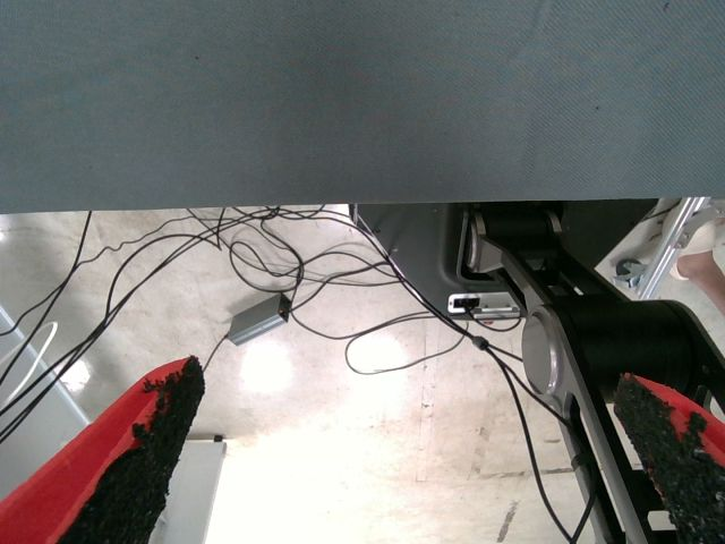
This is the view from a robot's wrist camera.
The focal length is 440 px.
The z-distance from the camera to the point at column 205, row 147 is 18.0 cm.
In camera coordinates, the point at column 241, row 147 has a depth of 18.1 cm.
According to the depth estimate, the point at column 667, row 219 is 120.4 cm from the camera.
